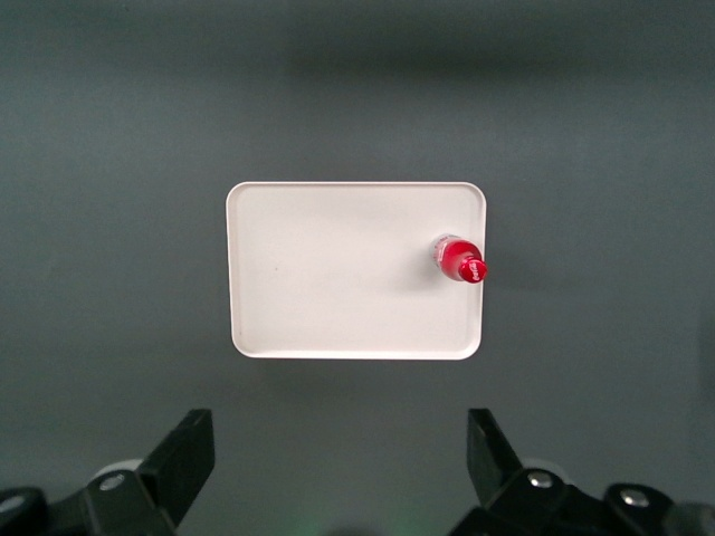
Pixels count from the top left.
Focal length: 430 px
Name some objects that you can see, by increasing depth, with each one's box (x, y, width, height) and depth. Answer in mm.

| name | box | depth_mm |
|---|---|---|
| red bottle | [432, 234, 55, 50] | 490 |
| white rectangular tray | [227, 182, 259, 178] | 653 |

